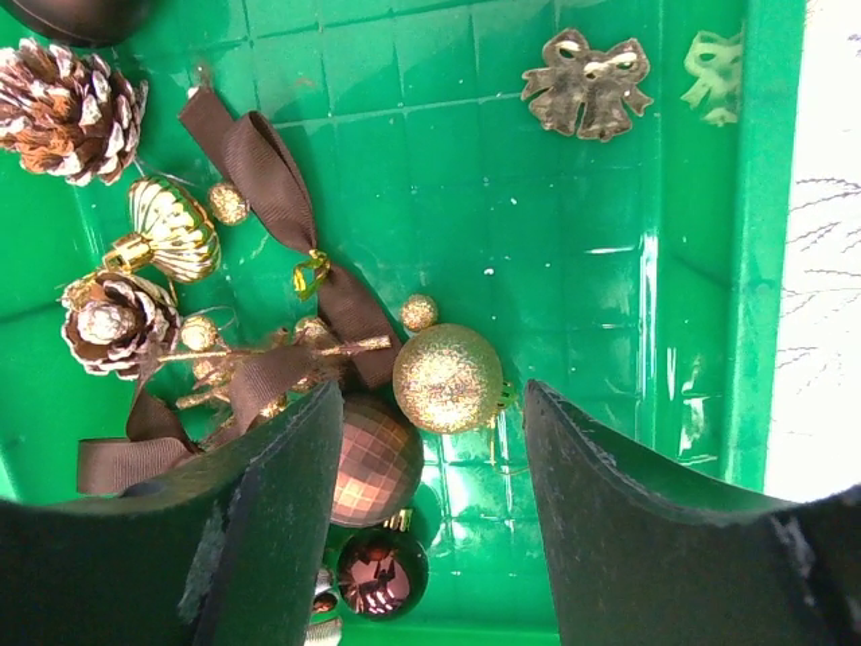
In cm, how far is the pine cone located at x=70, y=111 from the fingertips along x, y and z, given camera axes x right, y down, z forward? Positive values mean it lies in that axis's positive direction from the fingertips.
Answer: (-11.3, -8.8, 1.4)
Please report the offset of the gold ball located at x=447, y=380 from the fingertips as a signed x, y, z triple in cm along the camera axes x right, y down, z forward.
Answer: (0.6, -0.2, 2.5)
